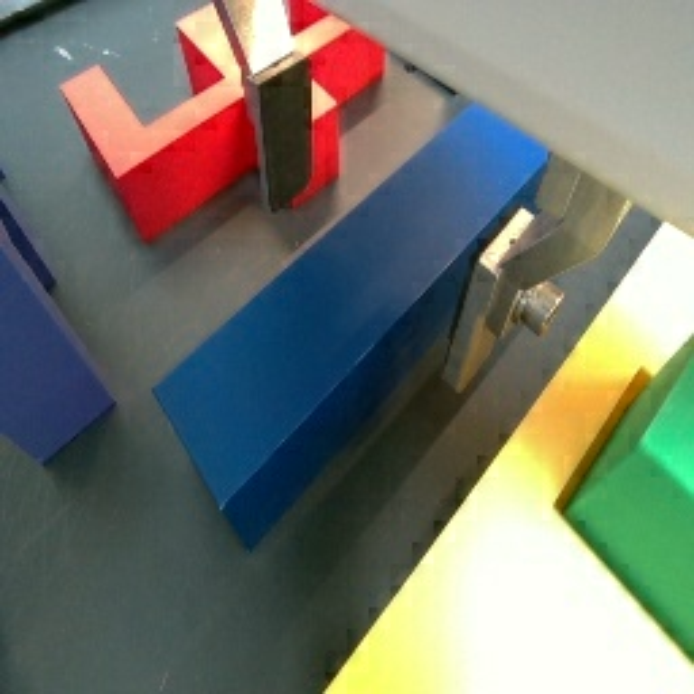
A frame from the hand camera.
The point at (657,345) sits 10.8 cm from the camera.
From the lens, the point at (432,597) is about 8.4 cm away.
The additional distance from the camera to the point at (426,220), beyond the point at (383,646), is 7.0 cm.
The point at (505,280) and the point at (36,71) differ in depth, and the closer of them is the point at (505,280).
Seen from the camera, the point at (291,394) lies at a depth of 12.3 cm.
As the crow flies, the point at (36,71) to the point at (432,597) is 31.8 cm.
